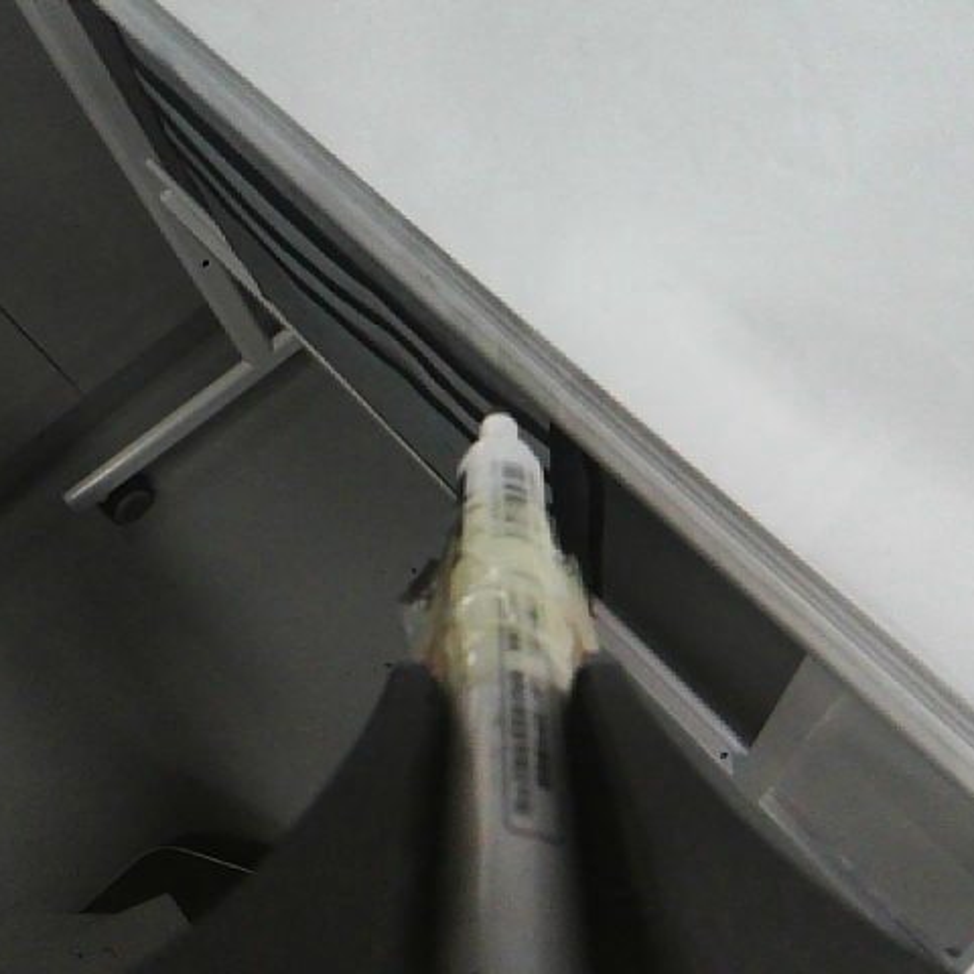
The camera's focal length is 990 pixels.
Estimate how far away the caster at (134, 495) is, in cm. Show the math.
True span: about 6.2 cm
Endpoints: (112, 519), (149, 481)
Apparent span = sqrt((149 - 112)^2 + (519 - 481)^2) = 53 px
Distance = focal length * true span / apparent span = 990 * 6.2 / 53 = 115.8 cm
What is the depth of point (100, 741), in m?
1.120
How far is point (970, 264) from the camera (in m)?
0.221
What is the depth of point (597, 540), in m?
0.569
